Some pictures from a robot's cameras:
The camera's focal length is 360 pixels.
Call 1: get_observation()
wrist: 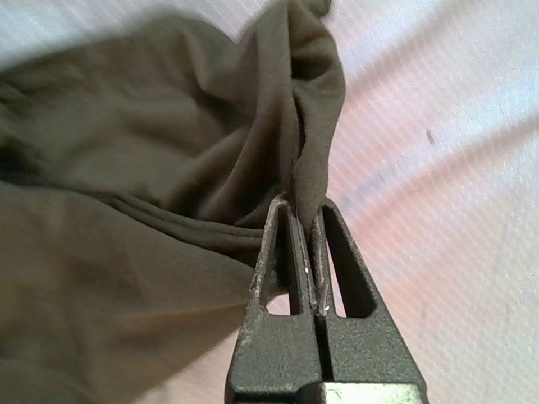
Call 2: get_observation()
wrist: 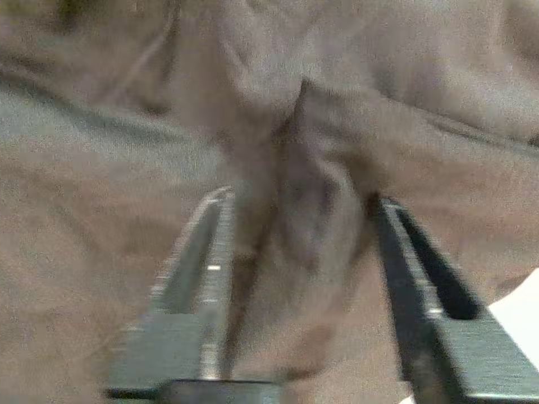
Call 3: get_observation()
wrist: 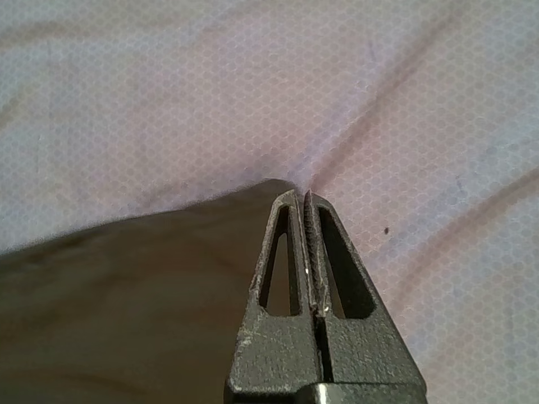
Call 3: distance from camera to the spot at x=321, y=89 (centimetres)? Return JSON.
{"value_cm": 27.5}

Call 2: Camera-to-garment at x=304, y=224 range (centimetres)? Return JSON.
{"value_cm": 14.0}

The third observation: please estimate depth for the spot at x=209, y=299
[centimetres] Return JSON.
{"value_cm": 25.2}

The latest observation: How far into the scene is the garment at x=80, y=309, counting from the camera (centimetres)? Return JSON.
{"value_cm": 25.7}

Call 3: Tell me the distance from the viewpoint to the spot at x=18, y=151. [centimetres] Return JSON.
{"value_cm": 30.6}

